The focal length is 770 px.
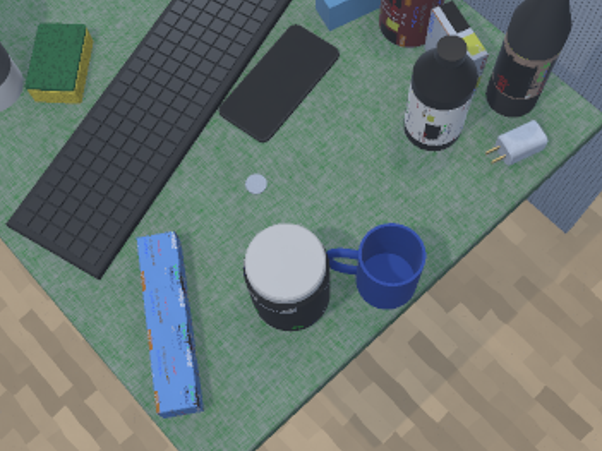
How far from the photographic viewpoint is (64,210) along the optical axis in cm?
87.2

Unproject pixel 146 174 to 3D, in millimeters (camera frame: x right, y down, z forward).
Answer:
(-177, -59, 883)

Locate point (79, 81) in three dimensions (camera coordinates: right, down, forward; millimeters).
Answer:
(-266, -173, 929)

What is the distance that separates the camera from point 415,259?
2.650 feet

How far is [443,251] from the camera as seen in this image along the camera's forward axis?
852 millimetres

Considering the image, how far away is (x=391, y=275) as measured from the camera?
84.0cm

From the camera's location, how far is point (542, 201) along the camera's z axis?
171.8 cm

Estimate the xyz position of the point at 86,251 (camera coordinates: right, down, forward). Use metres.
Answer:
(-0.240, 0.029, 0.854)

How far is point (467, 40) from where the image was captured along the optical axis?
0.86m

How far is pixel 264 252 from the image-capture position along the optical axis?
29.02 inches

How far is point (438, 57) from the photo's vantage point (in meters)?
0.77

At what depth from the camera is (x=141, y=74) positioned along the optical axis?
0.93 metres
